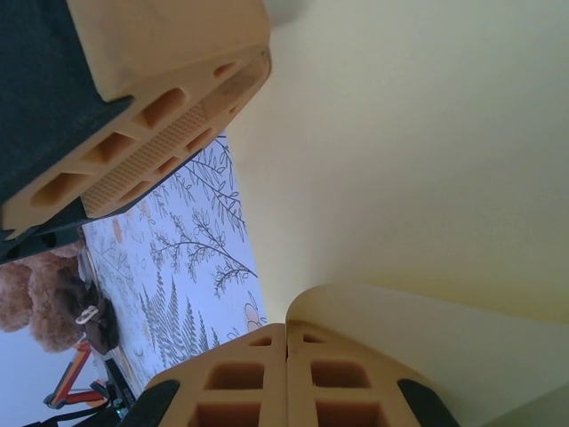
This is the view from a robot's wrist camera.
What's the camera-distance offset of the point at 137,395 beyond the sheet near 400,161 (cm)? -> Estimated 31.5 cm.
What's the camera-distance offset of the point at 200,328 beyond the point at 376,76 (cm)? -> Estimated 10.7 cm.
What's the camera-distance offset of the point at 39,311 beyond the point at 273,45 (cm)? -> Estimated 34.8 cm.
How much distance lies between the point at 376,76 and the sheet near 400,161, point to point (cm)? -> I get 1.7 cm.
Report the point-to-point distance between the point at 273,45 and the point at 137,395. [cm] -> They're about 41.4 cm apart.
